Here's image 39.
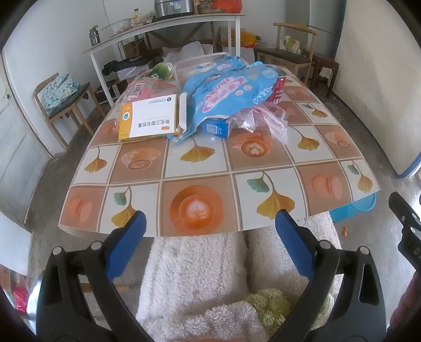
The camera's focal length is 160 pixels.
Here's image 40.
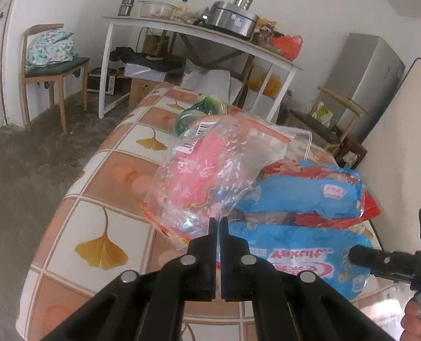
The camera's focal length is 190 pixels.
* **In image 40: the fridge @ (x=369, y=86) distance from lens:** 1307 mm
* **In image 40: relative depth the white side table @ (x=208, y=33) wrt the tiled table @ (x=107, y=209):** 611 mm
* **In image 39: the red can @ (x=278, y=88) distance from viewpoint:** 256 mm
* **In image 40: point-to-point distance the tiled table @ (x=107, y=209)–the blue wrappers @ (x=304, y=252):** 216 mm
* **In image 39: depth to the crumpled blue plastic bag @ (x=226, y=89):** 225 mm
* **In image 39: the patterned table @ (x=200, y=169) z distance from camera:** 233 mm
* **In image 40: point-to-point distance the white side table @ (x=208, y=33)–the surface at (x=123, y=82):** 1091 mm
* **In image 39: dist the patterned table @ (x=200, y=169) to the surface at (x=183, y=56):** 1488 mm
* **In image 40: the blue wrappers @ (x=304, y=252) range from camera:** 161 mm
